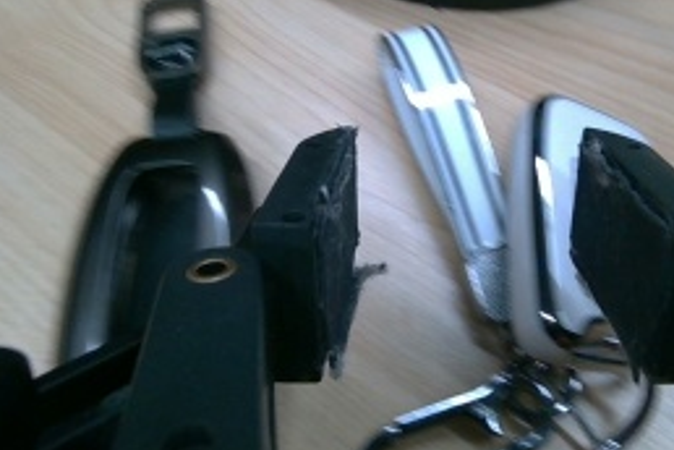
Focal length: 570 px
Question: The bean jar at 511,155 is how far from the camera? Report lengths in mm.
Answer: I can't tell, because I don't see any bean jar.

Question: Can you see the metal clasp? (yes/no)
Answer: Yes

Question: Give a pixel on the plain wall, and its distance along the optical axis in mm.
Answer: I don't see any plain wall in this image.

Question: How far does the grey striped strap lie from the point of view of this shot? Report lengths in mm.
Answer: The depth of the grey striped strap is 143 mm.

